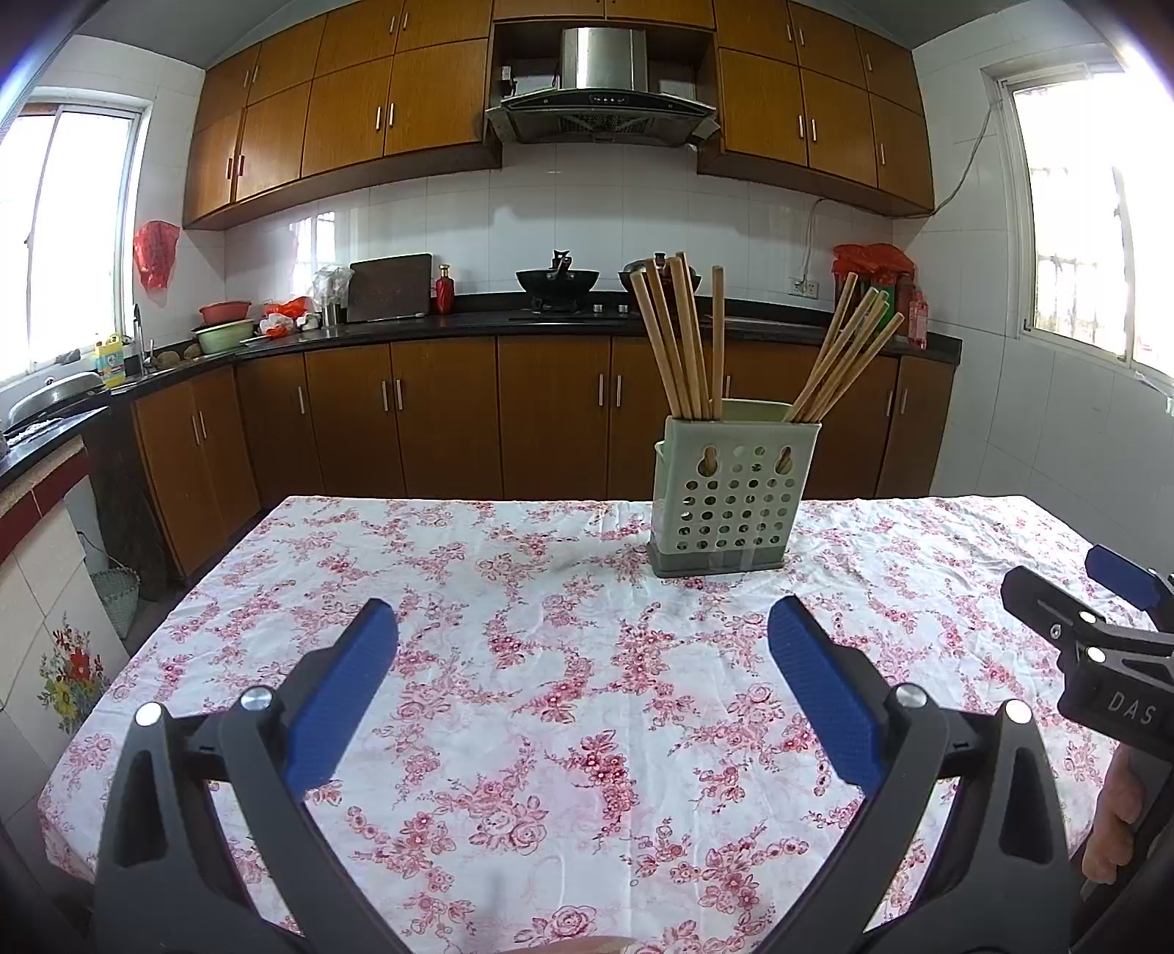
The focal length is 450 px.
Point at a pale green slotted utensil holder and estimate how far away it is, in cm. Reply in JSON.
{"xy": [731, 518], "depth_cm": 35.5}
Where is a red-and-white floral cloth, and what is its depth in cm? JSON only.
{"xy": [585, 746], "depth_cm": 21.8}
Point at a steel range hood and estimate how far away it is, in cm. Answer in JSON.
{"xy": [601, 100], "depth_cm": 115.2}
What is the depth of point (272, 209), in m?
1.52
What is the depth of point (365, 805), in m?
0.17
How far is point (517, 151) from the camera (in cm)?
157.2
